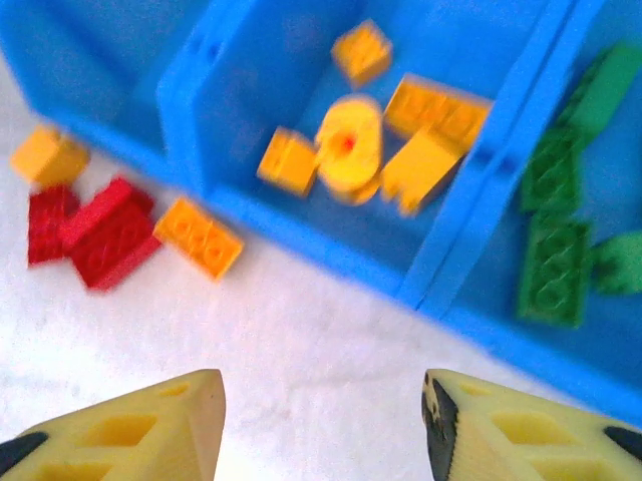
- Check the length of the green lego located at (x=556, y=275).
- Approximately 62 mm.
- Would the yellow lego located at (x=204, y=239) make it through a 49 mm-wide passage? True or false?
- True.
- camera to the green lego located at (x=556, y=275) distance pls
- Approximately 229 mm.
- What's the camera's distance to the yellow brick located at (x=362, y=52)?
- Approximately 289 mm.
